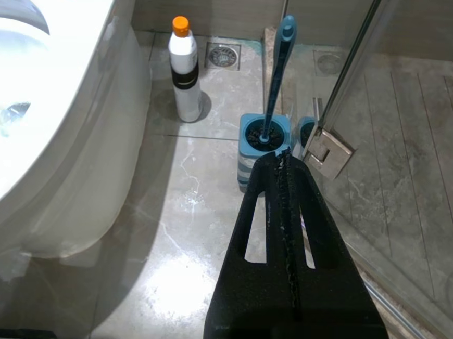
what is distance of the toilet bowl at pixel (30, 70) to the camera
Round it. Approx. 21 in
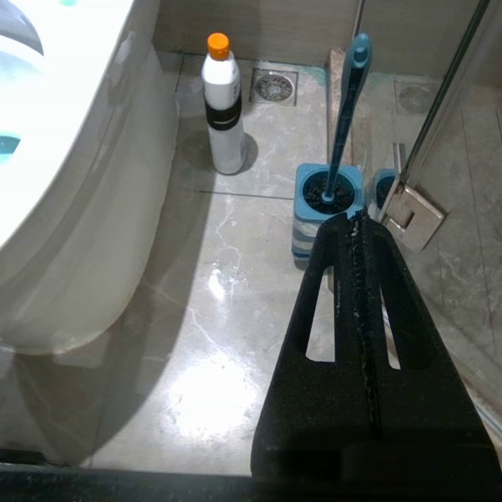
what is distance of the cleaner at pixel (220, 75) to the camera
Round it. Approx. 26 in
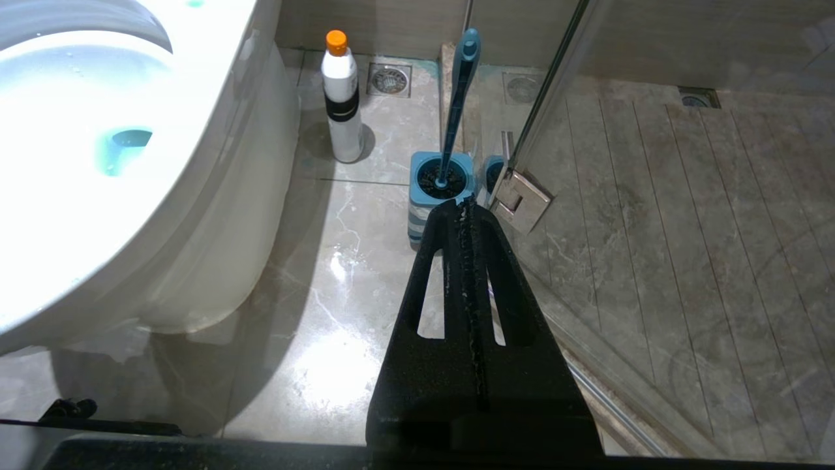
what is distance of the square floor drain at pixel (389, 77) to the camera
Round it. Approx. 37 in
